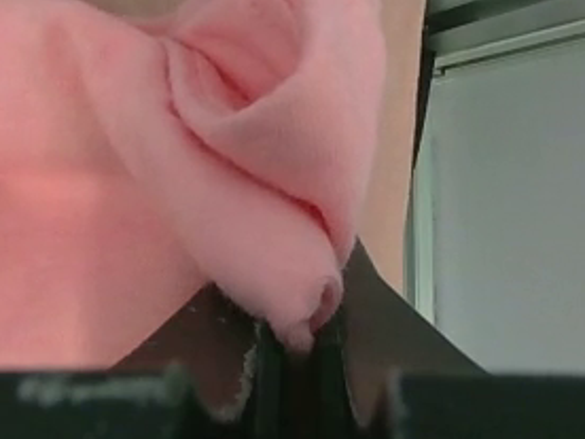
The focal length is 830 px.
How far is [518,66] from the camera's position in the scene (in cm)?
30.0

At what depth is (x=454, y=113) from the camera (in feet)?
1.08

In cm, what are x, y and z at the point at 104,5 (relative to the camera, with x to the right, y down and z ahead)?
(-4.6, -5.2, 20.0)

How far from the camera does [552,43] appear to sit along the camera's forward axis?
0.930ft

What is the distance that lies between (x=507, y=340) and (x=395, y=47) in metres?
0.12

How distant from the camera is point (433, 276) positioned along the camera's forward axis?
343mm

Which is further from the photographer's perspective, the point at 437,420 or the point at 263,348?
the point at 263,348

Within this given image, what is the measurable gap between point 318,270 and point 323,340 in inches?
0.61

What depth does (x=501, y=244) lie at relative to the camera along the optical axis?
1.015 ft

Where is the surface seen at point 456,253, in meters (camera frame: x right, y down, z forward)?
(0.065, 0.013, 0.330)

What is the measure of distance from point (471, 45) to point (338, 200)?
205mm

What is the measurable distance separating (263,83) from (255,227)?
0.086 ft

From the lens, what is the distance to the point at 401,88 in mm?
245

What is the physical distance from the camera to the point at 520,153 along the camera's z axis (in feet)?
0.99

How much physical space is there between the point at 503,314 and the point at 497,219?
35mm

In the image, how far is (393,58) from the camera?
242mm

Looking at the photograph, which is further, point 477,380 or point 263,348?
point 263,348

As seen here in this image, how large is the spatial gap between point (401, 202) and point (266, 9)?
0.434 ft

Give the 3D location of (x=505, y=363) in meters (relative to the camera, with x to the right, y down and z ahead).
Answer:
(0.078, 0.052, 0.309)

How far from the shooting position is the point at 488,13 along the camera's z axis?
29.0cm
